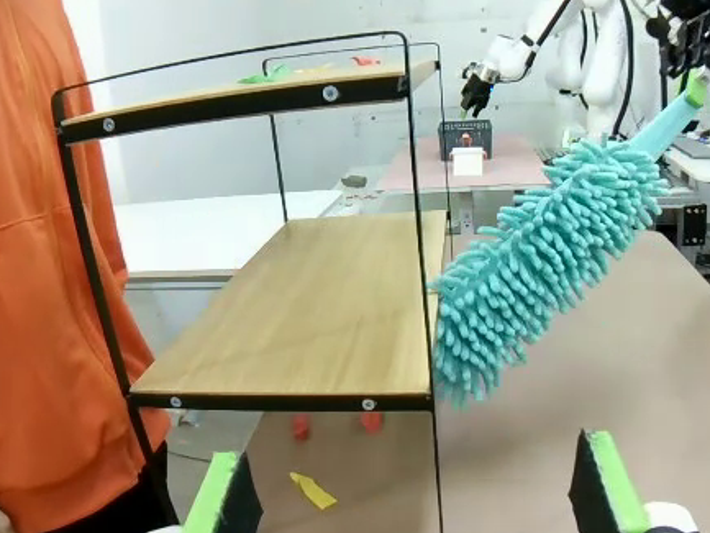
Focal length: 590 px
Which one is farther, camera-wise: the surface at (558, 353) or the surface at (363, 332)?
Answer:
Probably the surface at (558, 353).
Give me the range from the camera to the surface at (607, 84). A rough figure will do.
Answer:
Maybe 69 inches.
Let me check the distance from the surface at (481, 154) to the surface at (243, 25). A rough figure will do.
Answer:
I get 72 inches.
Given the surface at (243, 25) and the surface at (455, 296), return the one closer to the camera.
Answer:
It looks like the surface at (455, 296) is nearer.
From the camera's point of view, is the surface at (481, 154) more than 30 inches away?
Answer:
Yes.
I'm checking: the surface at (33, 456) further than 10 inches from the camera?
Answer:
Yes.
If you measured straight from the surface at (607, 84) to the surface at (363, 332) with a ruler, what would you get? A rough figure will do.
Answer:
They're about 67 inches apart.
How far are the surface at (558, 353) and the surface at (33, 456) from each other? A rough figure will do.
Answer:
They're about 23 inches apart.
